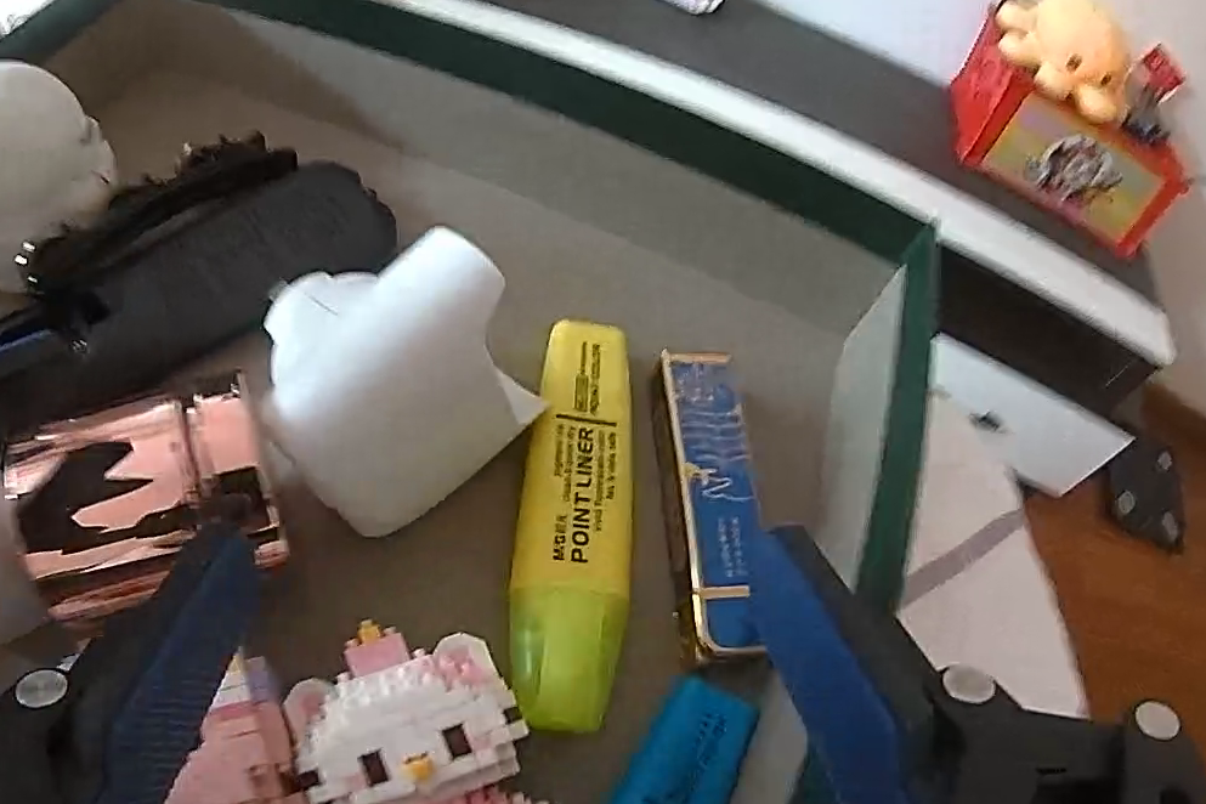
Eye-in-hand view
the yellow highlighter camera distance: 164 millimeters
the yellow highlighter breadth: 25 millimeters
